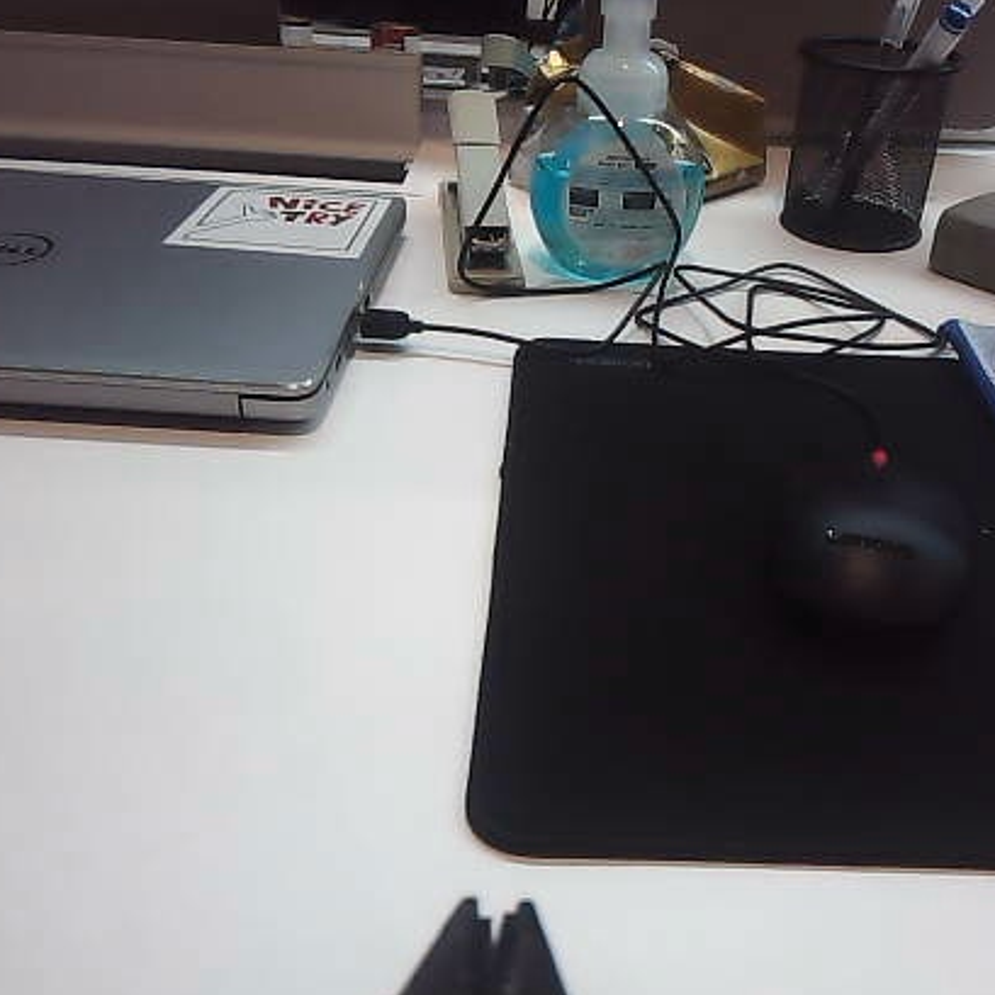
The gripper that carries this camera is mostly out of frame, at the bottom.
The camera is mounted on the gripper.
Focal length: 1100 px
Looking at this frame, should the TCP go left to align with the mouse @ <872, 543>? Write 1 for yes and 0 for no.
0
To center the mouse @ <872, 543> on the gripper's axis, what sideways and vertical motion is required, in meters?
Right by 0.087 meters; down by 0.102 meters
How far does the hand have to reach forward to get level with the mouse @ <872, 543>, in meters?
Approx. 0.223 meters
